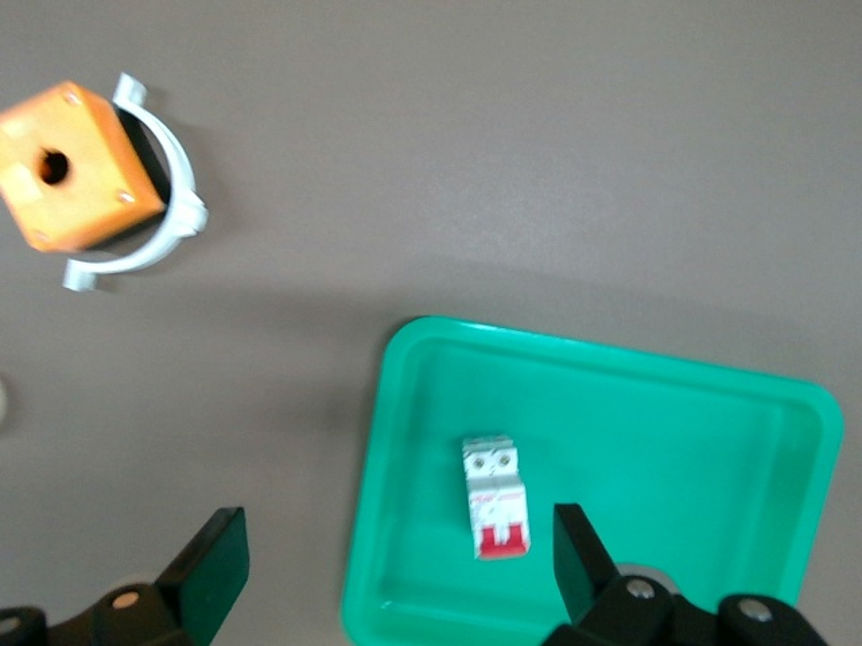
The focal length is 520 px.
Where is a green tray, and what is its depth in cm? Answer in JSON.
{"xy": [695, 464], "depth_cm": 39.5}
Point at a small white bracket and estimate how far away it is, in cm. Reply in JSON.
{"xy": [186, 214], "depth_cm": 36.2}
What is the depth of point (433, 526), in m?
0.403
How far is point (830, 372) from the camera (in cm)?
38.7
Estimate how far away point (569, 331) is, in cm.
38.4
